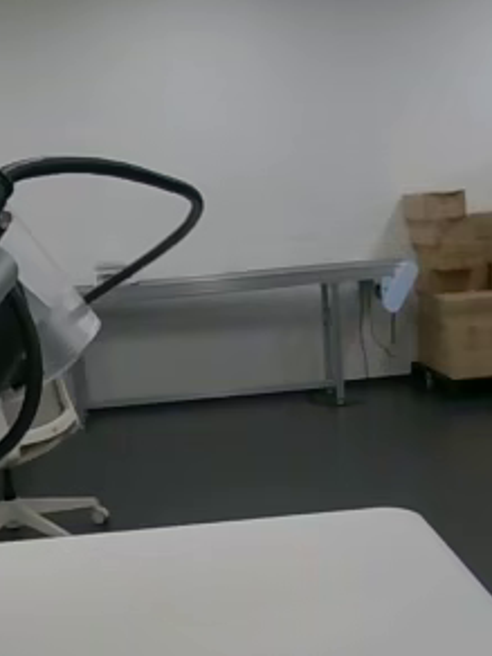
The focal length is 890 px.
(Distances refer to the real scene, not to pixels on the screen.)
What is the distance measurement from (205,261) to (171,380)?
78.5 cm

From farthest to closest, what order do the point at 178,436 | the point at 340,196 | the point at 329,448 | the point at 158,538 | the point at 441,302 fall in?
the point at 340,196, the point at 441,302, the point at 178,436, the point at 329,448, the point at 158,538

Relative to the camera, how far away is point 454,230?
550.9 cm

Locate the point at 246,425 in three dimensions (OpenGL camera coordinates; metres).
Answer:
(-0.003, -0.578, -5.151)

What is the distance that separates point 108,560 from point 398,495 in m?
2.830

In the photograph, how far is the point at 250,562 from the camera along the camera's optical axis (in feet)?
3.541

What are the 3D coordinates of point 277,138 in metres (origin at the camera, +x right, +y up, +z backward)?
(0.190, 1.172, -5.681)

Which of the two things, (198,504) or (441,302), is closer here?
(198,504)

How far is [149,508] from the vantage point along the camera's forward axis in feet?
12.326

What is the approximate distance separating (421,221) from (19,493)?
2964 millimetres

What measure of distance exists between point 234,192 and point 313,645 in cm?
494.0

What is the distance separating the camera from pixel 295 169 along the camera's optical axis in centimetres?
568.9

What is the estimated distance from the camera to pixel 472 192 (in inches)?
228.69

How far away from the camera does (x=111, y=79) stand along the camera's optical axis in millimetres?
5621

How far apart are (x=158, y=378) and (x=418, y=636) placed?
486.0cm

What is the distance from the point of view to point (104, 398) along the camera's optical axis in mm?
5627

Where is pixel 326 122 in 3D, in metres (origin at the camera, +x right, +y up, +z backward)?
(0.499, 1.271, -5.714)

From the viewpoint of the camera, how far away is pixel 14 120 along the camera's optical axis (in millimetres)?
5570

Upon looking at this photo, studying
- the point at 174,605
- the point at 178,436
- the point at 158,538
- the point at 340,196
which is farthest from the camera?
the point at 340,196

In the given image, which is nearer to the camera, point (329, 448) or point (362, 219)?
point (329, 448)

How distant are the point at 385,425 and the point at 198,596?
410.0 cm

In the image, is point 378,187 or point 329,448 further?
point 378,187

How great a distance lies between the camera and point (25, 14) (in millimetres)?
5617
